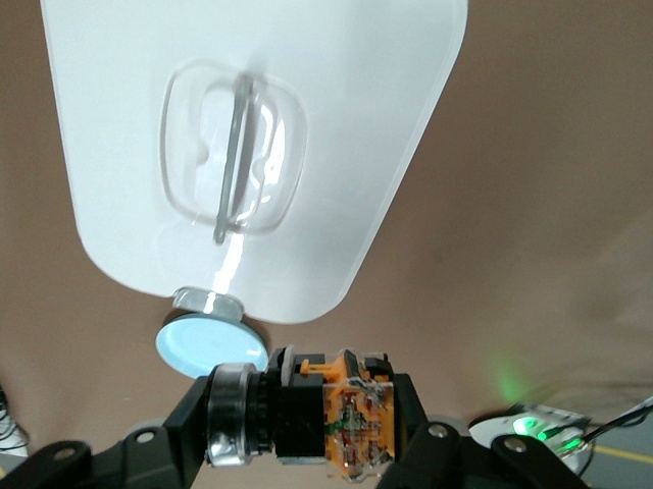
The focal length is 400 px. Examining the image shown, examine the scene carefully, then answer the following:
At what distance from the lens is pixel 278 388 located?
0.132 m

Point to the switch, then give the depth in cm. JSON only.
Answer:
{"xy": [307, 413], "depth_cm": 13.0}

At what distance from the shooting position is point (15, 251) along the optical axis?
0.559 m

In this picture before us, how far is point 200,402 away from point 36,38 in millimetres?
416

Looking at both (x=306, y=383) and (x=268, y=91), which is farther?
(x=268, y=91)

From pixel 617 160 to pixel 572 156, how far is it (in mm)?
49

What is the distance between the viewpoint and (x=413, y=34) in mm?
220

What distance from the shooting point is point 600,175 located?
43.6 cm

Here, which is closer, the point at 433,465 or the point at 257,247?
the point at 433,465

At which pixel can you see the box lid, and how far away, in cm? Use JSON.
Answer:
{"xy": [337, 122], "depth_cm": 26.3}

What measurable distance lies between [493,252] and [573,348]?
266 mm

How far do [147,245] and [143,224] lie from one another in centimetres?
2.2

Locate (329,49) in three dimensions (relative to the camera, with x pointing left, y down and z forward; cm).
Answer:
(0.0, -11.7, 23.4)

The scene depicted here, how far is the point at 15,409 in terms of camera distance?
88.2 centimetres

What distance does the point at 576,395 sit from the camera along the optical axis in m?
0.714

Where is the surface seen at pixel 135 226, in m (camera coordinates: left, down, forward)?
(0.159, -0.016, 0.322)

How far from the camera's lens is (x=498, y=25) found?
0.349 metres

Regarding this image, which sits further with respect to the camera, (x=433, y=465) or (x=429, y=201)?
(x=429, y=201)

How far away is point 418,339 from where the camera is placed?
635 millimetres
